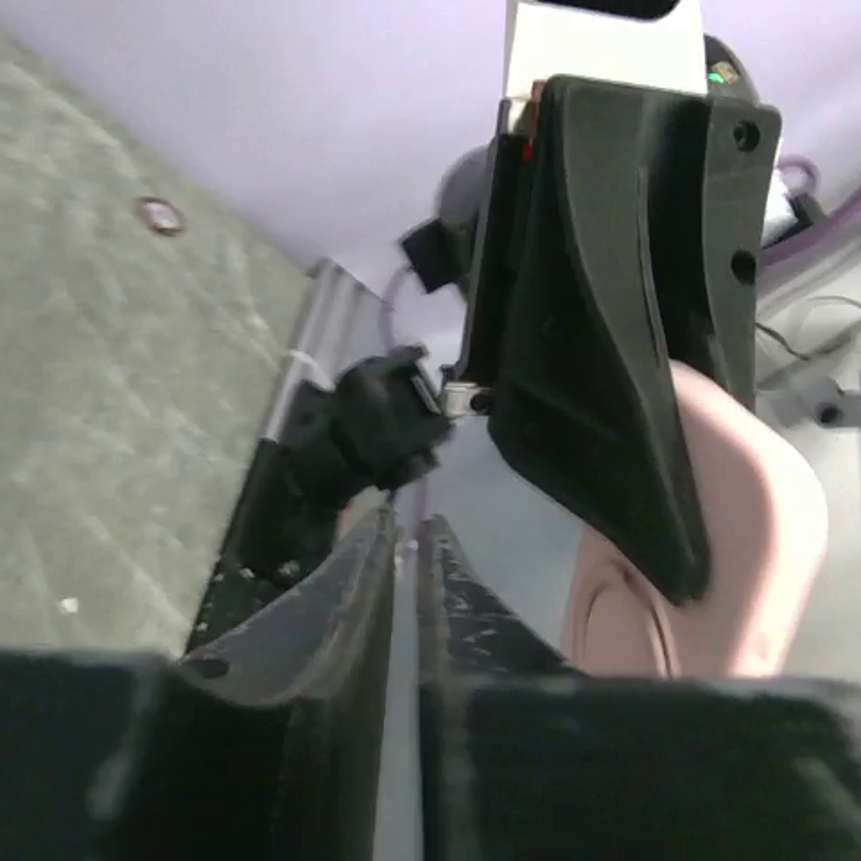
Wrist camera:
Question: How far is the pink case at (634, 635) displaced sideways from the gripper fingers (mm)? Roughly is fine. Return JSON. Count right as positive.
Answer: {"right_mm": 53}

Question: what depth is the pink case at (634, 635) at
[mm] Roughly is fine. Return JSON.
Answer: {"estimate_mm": 185}

